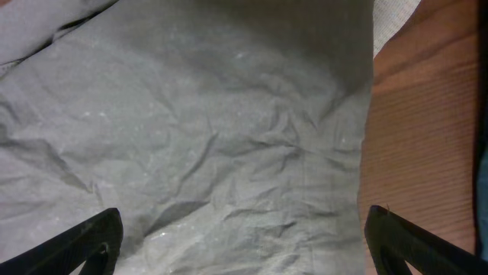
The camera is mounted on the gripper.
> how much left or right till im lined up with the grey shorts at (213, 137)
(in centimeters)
For the grey shorts at (213, 137): 2.4 centimeters left.
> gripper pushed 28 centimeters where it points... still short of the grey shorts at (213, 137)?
Nope.
